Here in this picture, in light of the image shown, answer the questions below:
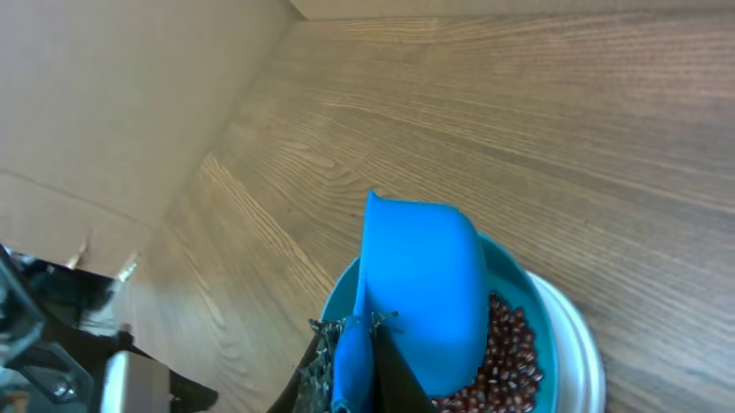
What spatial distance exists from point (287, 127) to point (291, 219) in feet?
0.69

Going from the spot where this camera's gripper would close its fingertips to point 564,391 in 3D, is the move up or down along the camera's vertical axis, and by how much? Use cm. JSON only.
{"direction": "down", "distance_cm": 7.5}

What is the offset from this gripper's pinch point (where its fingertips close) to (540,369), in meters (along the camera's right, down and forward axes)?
(0.089, 0.049, 0.093)

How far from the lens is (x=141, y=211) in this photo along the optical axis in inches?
34.15

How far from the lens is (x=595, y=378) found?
0.741ft

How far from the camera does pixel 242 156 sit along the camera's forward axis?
2.466 feet

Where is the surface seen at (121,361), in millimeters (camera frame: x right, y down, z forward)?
(-103, 67, 157)

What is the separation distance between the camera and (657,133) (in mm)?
283

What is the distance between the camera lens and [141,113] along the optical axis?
0.79 metres

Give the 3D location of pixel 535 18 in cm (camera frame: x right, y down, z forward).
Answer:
(19.0, -20.6, 41.0)

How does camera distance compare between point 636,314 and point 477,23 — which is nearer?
point 636,314

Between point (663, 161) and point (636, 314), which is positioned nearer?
point (636, 314)

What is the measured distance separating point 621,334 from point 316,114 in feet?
1.72

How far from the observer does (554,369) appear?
0.17 metres

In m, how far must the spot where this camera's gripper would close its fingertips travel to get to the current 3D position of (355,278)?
0.19

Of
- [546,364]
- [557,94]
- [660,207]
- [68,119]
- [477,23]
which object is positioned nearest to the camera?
[546,364]

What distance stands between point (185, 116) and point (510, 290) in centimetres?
84.1

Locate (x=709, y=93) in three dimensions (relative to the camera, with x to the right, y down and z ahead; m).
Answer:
(0.254, -0.082, 0.272)

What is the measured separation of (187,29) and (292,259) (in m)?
0.59

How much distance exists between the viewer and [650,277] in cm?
24.8

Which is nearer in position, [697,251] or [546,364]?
[546,364]

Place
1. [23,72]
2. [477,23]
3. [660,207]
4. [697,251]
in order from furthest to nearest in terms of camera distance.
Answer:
[23,72] → [477,23] → [660,207] → [697,251]

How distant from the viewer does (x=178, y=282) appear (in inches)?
27.54

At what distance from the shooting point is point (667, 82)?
0.29 meters

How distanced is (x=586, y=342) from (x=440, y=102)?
30.6 centimetres

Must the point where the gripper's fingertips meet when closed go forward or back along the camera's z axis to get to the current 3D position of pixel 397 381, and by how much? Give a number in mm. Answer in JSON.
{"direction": "back", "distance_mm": 32}

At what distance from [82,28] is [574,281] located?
88.3 centimetres
